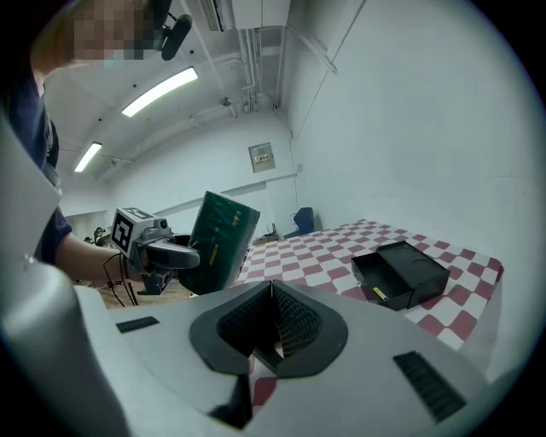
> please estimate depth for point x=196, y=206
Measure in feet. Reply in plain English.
Roughly 8.9 feet.
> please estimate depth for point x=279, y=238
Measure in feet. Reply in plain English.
Roughly 9.3 feet.
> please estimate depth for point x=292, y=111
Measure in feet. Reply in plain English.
Roughly 6.5 feet.
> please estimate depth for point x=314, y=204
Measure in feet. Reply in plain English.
Roughly 7.4 feet.
